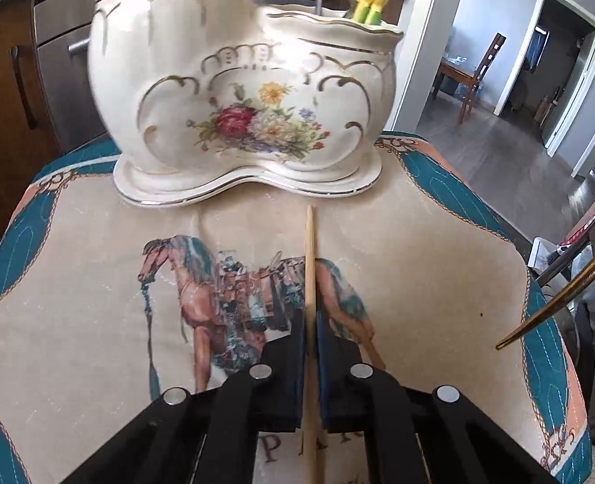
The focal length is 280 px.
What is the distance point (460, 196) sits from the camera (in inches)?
8.29

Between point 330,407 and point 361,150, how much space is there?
13.4cm

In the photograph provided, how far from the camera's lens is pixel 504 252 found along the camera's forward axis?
0.576 ft

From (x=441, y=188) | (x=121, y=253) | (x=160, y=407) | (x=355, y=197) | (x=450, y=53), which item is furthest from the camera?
(x=450, y=53)

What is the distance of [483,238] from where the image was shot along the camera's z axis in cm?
18.2

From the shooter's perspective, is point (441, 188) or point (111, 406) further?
point (441, 188)

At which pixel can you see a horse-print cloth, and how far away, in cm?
(423, 272), 15.6 cm

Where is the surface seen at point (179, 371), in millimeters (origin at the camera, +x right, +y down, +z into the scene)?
(-54, 58, 107)

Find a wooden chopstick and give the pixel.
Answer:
[310, 250]

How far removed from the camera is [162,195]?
144 millimetres

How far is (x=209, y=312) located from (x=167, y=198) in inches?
2.70

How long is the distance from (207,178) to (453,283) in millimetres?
163

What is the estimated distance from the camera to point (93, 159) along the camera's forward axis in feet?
0.618

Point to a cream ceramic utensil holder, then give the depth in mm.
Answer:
(240, 93), 112 mm

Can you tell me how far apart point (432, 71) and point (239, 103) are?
1.190m

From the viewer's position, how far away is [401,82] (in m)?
0.855

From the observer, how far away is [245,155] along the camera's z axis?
15.2cm

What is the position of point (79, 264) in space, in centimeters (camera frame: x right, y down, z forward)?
(-13.7, 1.3, 13.1)

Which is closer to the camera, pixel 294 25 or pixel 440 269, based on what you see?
pixel 294 25

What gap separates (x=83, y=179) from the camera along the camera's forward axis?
0.562ft
